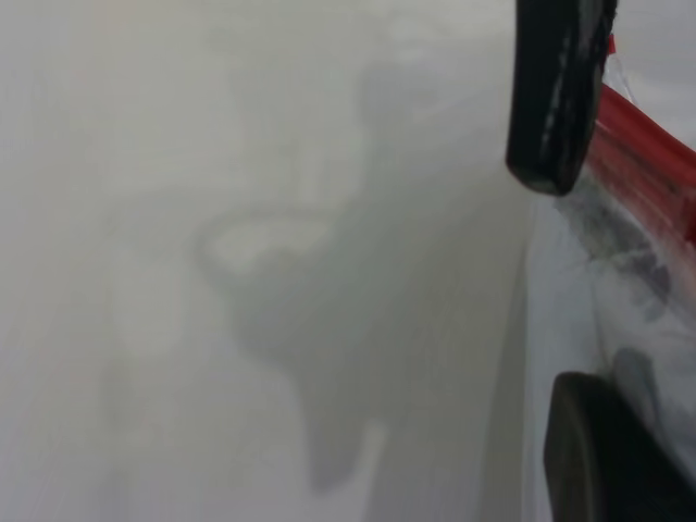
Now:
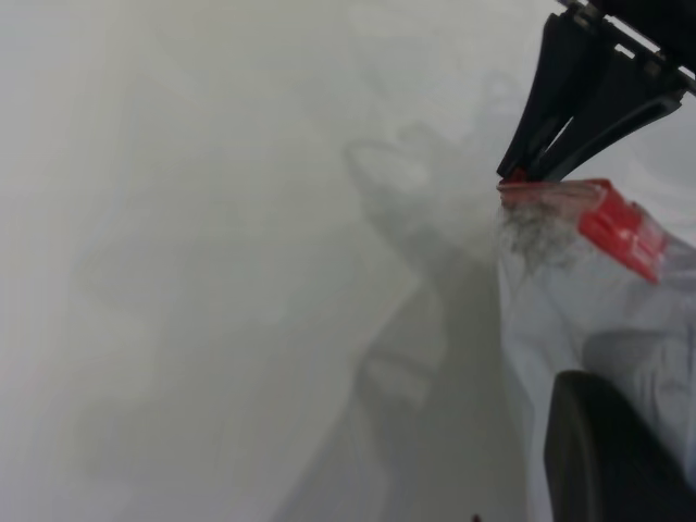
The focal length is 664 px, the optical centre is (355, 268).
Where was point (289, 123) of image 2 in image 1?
[185, 162]
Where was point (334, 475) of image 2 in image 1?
out of view
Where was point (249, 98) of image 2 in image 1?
[133, 145]
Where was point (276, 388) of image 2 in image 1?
[227, 506]
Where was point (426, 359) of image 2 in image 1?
[392, 412]
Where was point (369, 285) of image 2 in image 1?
[312, 340]
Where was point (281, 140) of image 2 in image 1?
[179, 188]
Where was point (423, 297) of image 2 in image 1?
[376, 335]
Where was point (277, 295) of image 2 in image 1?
[209, 386]
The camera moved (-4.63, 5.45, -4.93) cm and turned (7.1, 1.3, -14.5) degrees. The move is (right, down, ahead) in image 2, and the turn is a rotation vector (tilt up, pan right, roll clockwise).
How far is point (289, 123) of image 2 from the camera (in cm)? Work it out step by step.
Match in image 1: (185, 162)
Lens distortion: small
With the camera's turn undone = (185, 162) rotated by (-7.1, -1.3, 14.5) degrees = (193, 203)
Parallax in x = 193 − 289 = -96 px
Pixels from centre = 193 − 355 = -162 px
Depth = (focal length × move right − pixels from centre × move ahead) ÷ parallax = (664 × (-4.63) − (-162) × (-4.93)) ÷ (-96) = (-3074.32 − 798.66) ÷ (-96) = -3872.98 ÷ (-96) = 40.3 cm
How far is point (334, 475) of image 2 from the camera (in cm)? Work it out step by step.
Match in image 1: out of view, so can't triangulate
Depth by eye ≈ 27.9 cm
